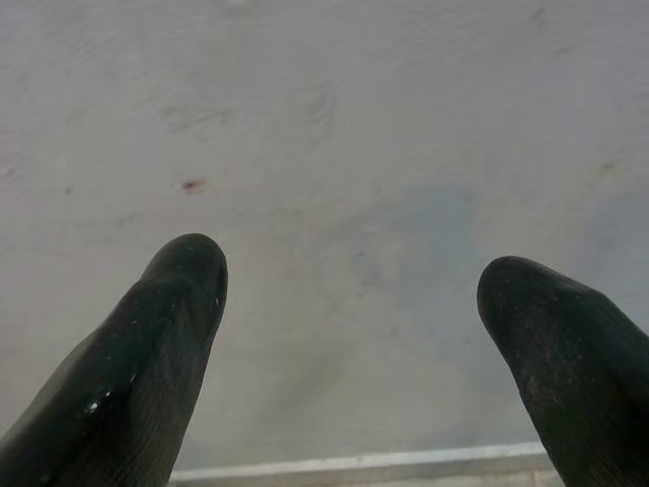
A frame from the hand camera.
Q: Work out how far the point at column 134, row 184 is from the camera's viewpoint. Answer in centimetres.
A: 30.9 centimetres
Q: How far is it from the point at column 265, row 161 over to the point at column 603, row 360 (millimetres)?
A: 266 millimetres
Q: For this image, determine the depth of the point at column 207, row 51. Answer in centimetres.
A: 24.5 centimetres
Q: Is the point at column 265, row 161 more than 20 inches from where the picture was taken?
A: No
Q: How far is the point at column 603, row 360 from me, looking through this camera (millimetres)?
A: 62 millimetres
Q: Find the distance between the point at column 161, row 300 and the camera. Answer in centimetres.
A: 7.0 centimetres
